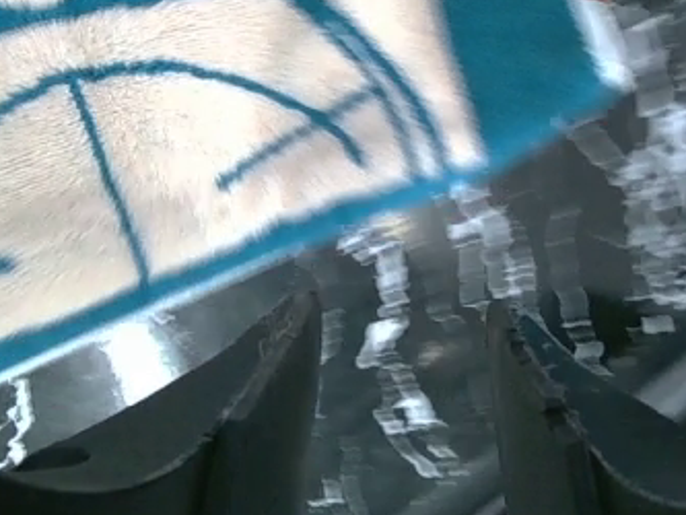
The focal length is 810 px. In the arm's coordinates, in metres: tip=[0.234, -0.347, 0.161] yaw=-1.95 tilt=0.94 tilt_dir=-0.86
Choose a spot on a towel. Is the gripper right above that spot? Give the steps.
Towel: pixel (62, 23)
Spot straight below the gripper: (174, 243)
Offset right in the picture ≈ -0.036 m
Offset up in the picture ≈ 0.071 m
Picture right, in the arm's axes = (cos(yaw), sin(yaw)) = (cos(-1.95), sin(-1.95)) = (-0.370, -0.929)
Picture up, in the arm's axes = (-sin(yaw), cos(yaw)) = (0.929, -0.370)
Move = offset right · picture right + offset up · picture up = -0.036 · (-0.370, -0.929) + 0.071 · (0.929, -0.370) = (0.079, 0.007) m
Goal = tip + move = (0.234, -0.347) + (0.079, 0.007) = (0.313, -0.340) m
Length of the move = √(0.079² + 0.007²) = 0.079 m
Lined up (within 0.02 m)? 0.079 ≥ 0.02, so no
